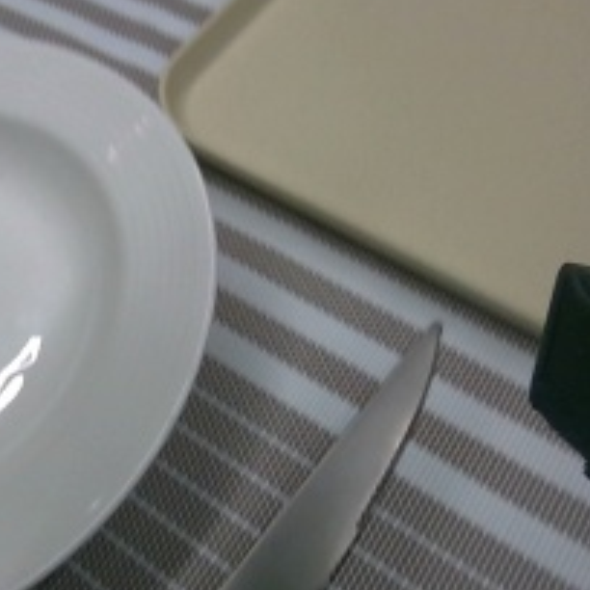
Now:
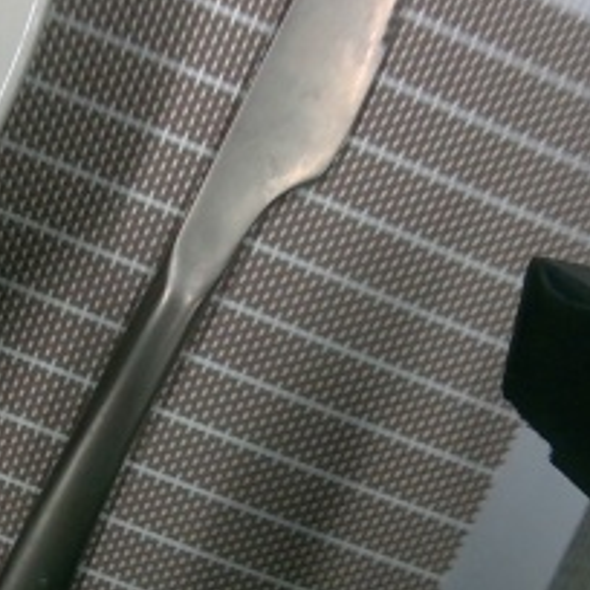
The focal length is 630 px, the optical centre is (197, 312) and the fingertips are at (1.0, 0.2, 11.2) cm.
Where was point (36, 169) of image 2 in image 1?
[114, 550]
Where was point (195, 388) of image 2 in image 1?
out of view
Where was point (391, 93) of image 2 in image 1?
[362, 562]
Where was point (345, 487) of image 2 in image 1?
out of view
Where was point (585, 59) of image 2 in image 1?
[504, 571]
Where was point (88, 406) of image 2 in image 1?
out of view
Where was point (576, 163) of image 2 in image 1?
out of view
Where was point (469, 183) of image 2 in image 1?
out of view
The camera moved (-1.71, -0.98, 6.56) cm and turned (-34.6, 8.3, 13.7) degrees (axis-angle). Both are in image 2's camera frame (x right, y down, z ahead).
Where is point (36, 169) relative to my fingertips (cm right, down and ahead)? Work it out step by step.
Same point in image 1: (114, 550)
Lens distortion: small, but the shift is too small to rely on once the turn is undone
Depth ≈ 12.7 cm
Right of the camera = (x - centre x) · depth / focal length = (36 - 197) · 12.7 / 630 = -3.2 cm
Down from the camera = (y - centre y) · depth / focal length = (169 - 312) · 12.7 / 630 = -2.9 cm
From the fingertips = (right, down, depth) - fingertips = (-3.2, -2.9, 12.7) - (1.0, 0.2, 11.2) = (-4.2, -3.1, 1.5) cm
If I closed now, would that point be between the fingertips? no
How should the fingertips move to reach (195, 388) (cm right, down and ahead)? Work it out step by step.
Same point in image 1: out of view, so can't triangulate
Depth ≈ 13.5 cm
Right of the camera = (x - centre x) · depth / focal length = (195 - 197) · 13.5 / 630 = 0.0 cm
Down from the camera = (y - centre y) · depth / focal length = (388 - 312) · 13.5 / 630 = 1.6 cm
From the fingertips = (right, down, depth) - fingertips = (0.0, 1.6, 13.5) - (1.0, 0.2, 11.2) = (-1.0, 1.4, 2.3) cm
If I closed now, would that point be between the fingertips? no
